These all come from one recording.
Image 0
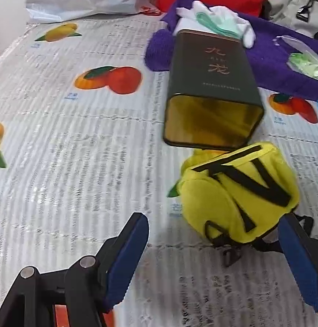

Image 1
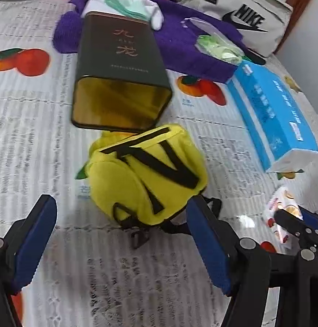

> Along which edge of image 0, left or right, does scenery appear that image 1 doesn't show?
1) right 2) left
2)
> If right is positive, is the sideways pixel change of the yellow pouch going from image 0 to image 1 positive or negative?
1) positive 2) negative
2)
